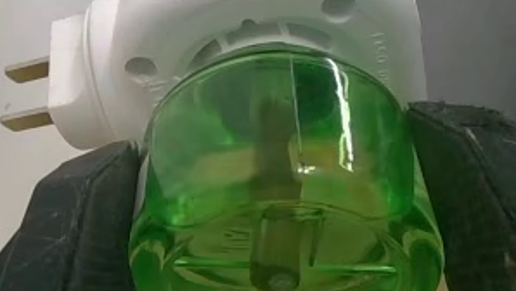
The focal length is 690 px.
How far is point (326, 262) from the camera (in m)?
0.092
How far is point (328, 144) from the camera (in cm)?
9.1
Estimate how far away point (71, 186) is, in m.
0.084
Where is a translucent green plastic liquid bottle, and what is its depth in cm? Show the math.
Position in the image: (284, 243)
Opposite edges: (131, 247), (416, 167)
Span in pixels = √((416 - 131)² + (247 - 167)²) = 296 px
True span ≈ 4.1 cm
Depth = focal length · true span / span in pixels = 690 · 4.1 / 296 = 9.6 cm
